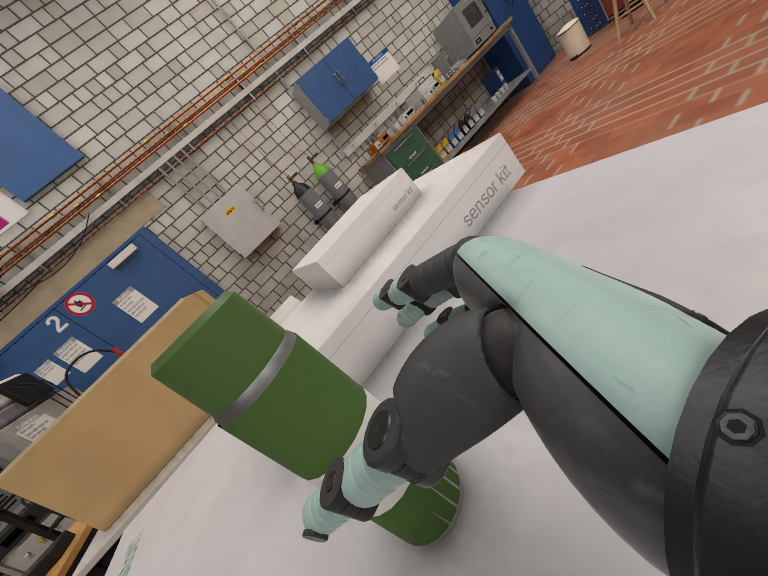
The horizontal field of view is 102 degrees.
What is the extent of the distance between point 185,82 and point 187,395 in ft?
14.422

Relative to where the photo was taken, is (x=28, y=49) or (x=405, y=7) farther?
(x=405, y=7)

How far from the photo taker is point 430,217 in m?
0.474

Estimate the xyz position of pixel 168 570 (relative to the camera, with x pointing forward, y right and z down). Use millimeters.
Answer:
(456, -315, 413)

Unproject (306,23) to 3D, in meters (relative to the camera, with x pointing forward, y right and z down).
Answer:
(3.732, -0.928, -3.168)

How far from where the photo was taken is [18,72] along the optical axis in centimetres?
283.5

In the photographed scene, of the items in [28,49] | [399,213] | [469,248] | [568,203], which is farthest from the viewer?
[28,49]

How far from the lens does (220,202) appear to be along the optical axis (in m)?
3.346

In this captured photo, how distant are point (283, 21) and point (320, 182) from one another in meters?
1.920

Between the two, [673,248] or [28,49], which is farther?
[28,49]

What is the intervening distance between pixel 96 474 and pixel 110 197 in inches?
130.99

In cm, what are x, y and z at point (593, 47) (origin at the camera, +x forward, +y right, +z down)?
(373.6, 251.2, -288.4)

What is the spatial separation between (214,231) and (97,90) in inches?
66.39

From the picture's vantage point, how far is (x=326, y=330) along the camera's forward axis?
0.437m

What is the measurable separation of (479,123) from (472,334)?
4836mm

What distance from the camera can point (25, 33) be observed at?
283.7cm

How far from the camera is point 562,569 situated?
16.4 centimetres

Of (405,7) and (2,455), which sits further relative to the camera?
(405,7)

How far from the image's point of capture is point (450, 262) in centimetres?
13.1

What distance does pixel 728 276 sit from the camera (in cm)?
20.6

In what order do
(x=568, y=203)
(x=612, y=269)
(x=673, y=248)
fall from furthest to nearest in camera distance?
1. (x=568, y=203)
2. (x=612, y=269)
3. (x=673, y=248)

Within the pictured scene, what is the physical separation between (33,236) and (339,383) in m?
4.297

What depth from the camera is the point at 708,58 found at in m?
1.854
